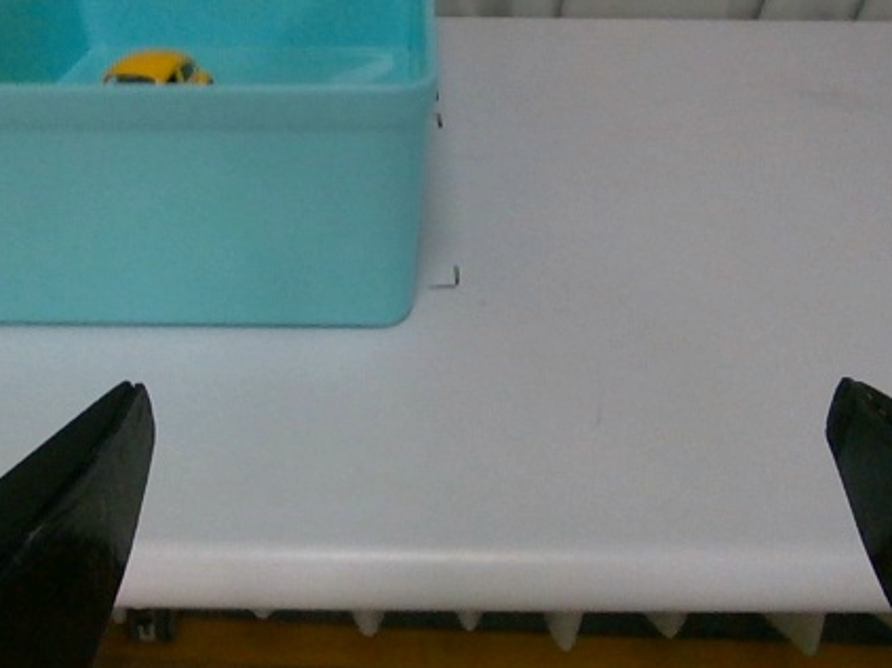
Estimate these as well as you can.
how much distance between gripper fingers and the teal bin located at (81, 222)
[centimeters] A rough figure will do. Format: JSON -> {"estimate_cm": 24}
